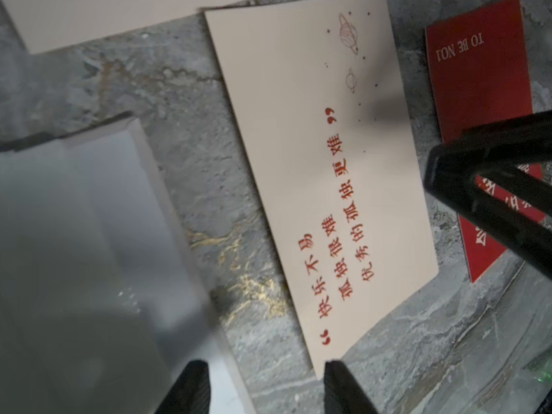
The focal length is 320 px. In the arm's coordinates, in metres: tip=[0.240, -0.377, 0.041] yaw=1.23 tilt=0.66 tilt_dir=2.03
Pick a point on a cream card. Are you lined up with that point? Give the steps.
Cream card: pixel (306, 55)
Going straight down, the gripper lands at: (231, 340)
Offset right in the picture: about 0.032 m
Offset up in the picture: about 0.106 m
Picture right, in the arm's axes = (cos(yaw), sin(yaw)) = (cos(1.23), sin(1.23)) = (0.334, 0.942)
Picture up, in the arm's axes = (-sin(yaw), cos(yaw)) = (-0.942, 0.334)
Move = offset right * picture right + offset up * picture up = 0.032 * (0.334, 0.942) + 0.106 * (-0.942, 0.334) = (-0.089, 0.066) m
Target = tip + move = (0.240, -0.377) + (-0.089, 0.066) = (0.151, -0.311) m
Distance to move = sqrt((-0.089)^2 + 0.066^2) = 0.111 m
Lined up (within 0.02 m)? 0.111 >= 0.02, so no
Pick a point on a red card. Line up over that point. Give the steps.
Red card: pixel (475, 45)
Going straight down, the gripper lands at: (231, 340)
Offset right in the picture: about 0.151 m
Offset up in the picture: about 0.134 m
Picture right, in the arm's axes = (cos(yaw), sin(yaw)) = (cos(1.23), sin(1.23)) = (0.334, 0.942)
Picture up, in the arm's axes = (-sin(yaw), cos(yaw)) = (-0.942, 0.334)
Move = offset right * picture right + offset up * picture up = 0.151 * (0.334, 0.942) + 0.134 * (-0.942, 0.334) = (-0.076, 0.187) m
Target = tip + move = (0.240, -0.377) + (-0.076, 0.187) = (0.164, -0.190) m
Distance to move = sqrt((-0.076)^2 + 0.187^2) = 0.202 m
Already lined up (within 0.02 m)? 0.202 >= 0.02, so no
